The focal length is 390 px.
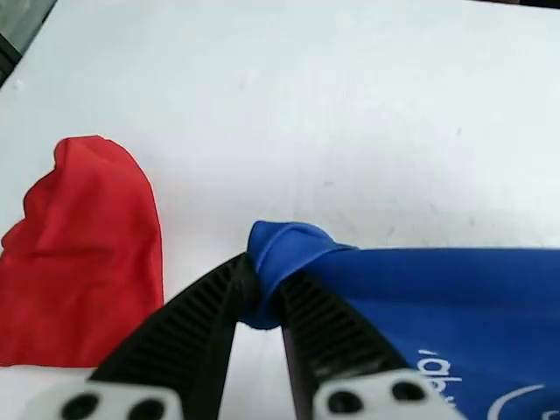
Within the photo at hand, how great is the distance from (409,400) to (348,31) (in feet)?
1.51

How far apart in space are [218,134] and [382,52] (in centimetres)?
20.6

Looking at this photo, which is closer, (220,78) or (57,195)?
(57,195)

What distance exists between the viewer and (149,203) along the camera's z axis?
1.184 ft

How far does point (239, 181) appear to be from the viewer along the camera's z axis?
0.39 meters

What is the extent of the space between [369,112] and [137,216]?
9.90 inches

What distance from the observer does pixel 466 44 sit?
0.43 m

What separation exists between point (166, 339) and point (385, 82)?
0.40 metres

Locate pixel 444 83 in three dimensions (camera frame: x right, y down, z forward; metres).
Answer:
(0.172, -0.132, 0.415)

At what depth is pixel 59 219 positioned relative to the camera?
0.34 metres

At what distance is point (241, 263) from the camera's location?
12.9cm

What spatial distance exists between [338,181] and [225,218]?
0.11 m

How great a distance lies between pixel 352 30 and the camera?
1.519 ft

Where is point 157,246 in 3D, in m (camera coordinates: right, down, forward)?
(-0.110, 0.033, 0.358)

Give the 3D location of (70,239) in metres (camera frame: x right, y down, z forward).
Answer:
(-0.181, 0.026, 0.343)

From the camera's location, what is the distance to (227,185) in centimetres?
39.1

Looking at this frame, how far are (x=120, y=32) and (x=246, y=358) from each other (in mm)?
431

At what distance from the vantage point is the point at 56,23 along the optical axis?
1.744 feet

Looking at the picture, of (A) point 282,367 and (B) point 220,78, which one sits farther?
(B) point 220,78

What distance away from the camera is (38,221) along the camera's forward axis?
0.35m

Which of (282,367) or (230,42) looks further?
(230,42)
